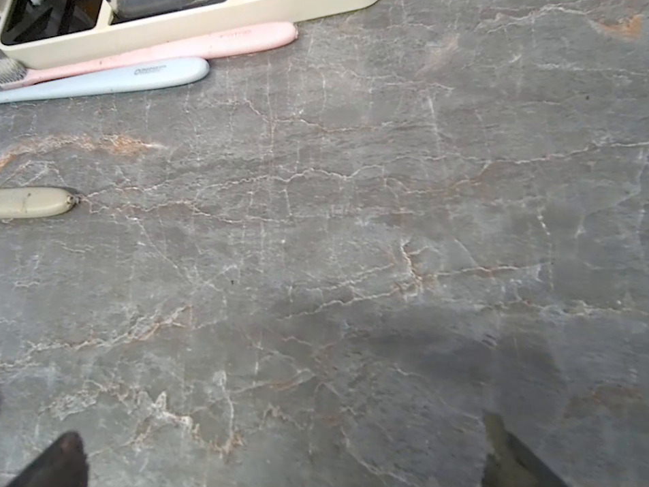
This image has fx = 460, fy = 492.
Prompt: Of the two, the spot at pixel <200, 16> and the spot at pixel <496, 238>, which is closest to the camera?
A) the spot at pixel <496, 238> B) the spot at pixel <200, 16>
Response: A) the spot at pixel <496, 238>

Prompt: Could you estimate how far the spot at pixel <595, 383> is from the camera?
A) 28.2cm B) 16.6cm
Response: B) 16.6cm

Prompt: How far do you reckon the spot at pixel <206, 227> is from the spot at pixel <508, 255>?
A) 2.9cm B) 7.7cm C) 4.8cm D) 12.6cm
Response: D) 12.6cm

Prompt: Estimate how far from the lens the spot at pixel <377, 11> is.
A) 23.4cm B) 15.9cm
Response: A) 23.4cm

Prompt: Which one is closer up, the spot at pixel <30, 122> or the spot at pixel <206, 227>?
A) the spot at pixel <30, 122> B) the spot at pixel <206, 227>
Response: B) the spot at pixel <206, 227>

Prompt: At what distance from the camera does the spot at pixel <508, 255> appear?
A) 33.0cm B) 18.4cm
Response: B) 18.4cm

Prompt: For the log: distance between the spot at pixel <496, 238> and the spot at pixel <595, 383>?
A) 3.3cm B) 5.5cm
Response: B) 5.5cm

